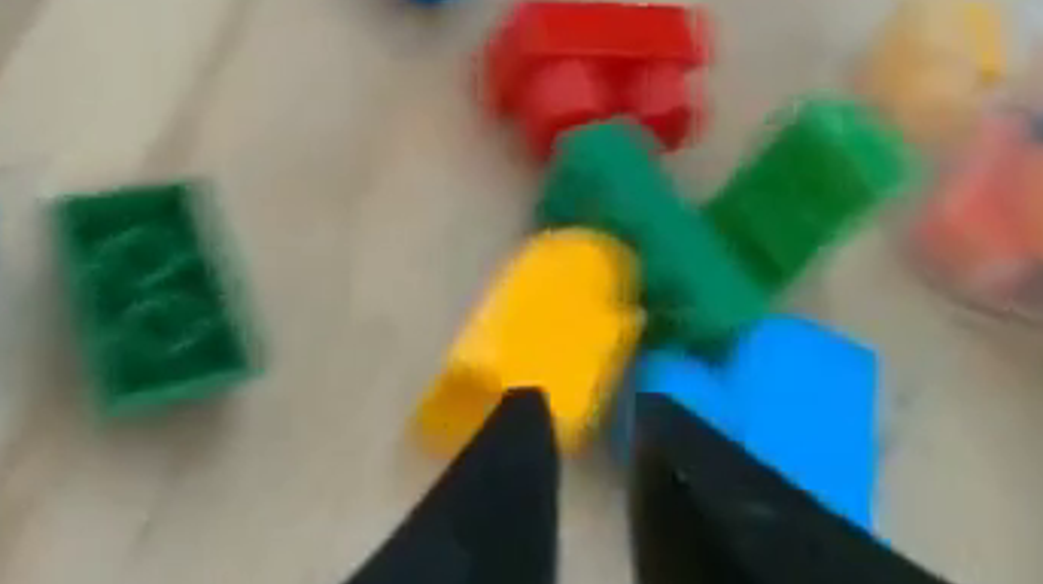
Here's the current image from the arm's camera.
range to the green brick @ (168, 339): 193 mm.
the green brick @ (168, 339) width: 31 mm.
